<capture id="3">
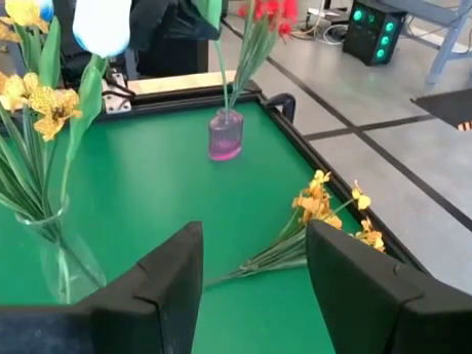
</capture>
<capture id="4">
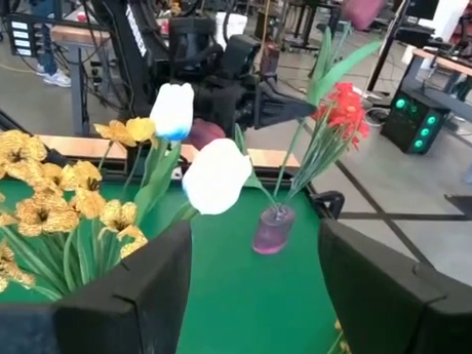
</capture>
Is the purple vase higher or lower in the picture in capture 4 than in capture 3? lower
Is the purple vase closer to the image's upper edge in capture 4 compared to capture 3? no
